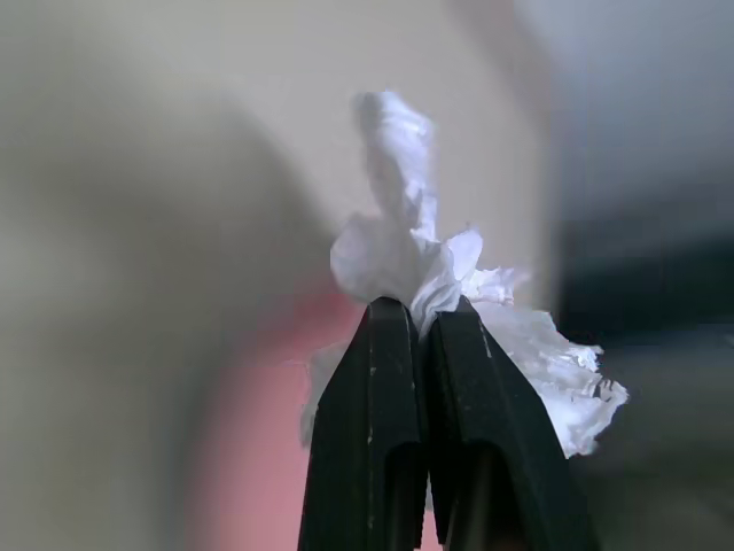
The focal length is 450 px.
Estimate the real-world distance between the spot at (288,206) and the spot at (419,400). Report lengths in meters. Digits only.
0.162
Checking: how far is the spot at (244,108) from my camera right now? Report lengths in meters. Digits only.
0.210
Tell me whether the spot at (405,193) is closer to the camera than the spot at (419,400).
No.
